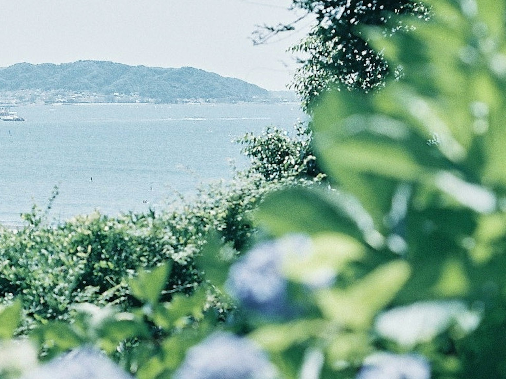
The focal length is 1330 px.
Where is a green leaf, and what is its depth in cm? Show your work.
Location: (310, 213)
Endpoints: (253, 212), (371, 220)
Apparent span = √((371 - 253)² + (220 - 212)²) = 118 px
Physical span ≈ 10.7 cm
Depth = focal length × physical span / apparent span = 1330 × 10.7 / 118 = 120.6 cm
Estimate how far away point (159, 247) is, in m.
1.570
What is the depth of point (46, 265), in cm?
153.1
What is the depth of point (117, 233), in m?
1.559
